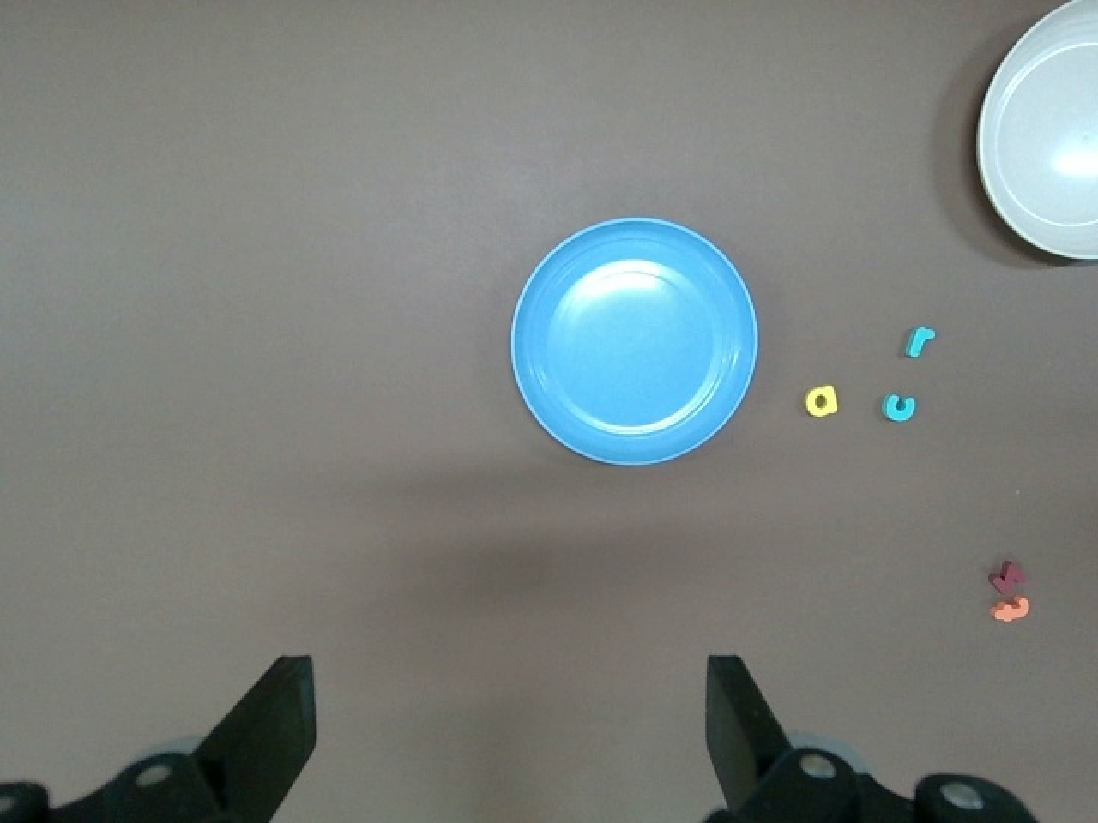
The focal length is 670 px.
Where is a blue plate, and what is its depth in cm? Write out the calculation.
Location: (632, 340)
Edges: (510, 342), (759, 342)
Size in the image = 759 − 510 = 249 px
True size ≈ 20.0 cm
Depth = focal length × true size / size in the image = 670 × 20.0 / 249 = 53.8 cm
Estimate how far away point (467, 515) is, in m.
0.578
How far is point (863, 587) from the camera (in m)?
0.592
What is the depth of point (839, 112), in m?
0.529
